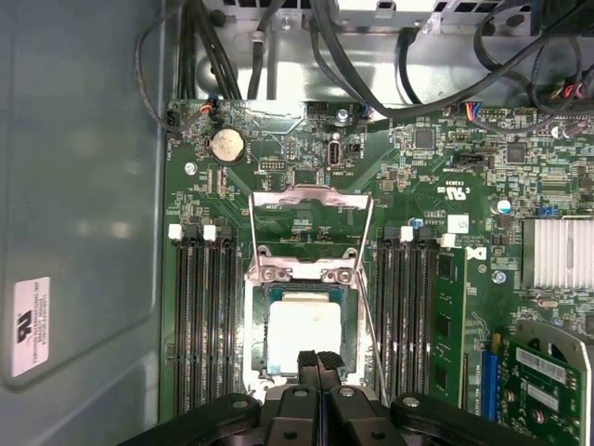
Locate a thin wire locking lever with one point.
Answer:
(374, 340)

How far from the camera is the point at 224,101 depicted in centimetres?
23.2

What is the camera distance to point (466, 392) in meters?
0.228

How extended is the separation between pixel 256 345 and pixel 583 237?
0.210 metres

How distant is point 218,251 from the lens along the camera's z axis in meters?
0.227

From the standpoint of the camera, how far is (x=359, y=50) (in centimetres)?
24.5

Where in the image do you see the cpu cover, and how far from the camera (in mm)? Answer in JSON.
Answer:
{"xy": [310, 197], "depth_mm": 222}

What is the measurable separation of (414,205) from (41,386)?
0.673 feet

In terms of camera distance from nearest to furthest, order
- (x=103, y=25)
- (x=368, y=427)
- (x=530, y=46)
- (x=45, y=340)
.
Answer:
(x=368, y=427) < (x=45, y=340) < (x=103, y=25) < (x=530, y=46)

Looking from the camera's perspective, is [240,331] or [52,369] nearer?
[52,369]

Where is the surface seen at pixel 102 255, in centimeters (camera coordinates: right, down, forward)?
(-8.7, 1.3, 16.5)

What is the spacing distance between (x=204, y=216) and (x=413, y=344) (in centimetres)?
15.2

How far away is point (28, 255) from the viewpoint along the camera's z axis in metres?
0.120

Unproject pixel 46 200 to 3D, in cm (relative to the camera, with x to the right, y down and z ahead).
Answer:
(-8.7, -0.9, 12.7)

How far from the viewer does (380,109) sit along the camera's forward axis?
21.0 cm

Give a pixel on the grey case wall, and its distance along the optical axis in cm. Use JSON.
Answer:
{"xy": [83, 233], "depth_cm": 15.1}

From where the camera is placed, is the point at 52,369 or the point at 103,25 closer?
the point at 52,369

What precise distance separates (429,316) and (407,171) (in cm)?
9.0

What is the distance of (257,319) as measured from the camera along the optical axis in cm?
22.7

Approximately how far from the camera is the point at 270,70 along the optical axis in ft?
0.809
